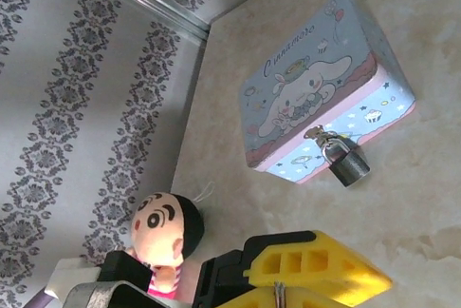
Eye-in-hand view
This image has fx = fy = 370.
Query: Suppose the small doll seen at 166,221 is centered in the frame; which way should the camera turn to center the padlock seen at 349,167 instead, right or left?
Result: right
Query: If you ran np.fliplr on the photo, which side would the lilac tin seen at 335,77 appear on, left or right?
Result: left
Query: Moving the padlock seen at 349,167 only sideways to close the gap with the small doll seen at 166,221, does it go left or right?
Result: left
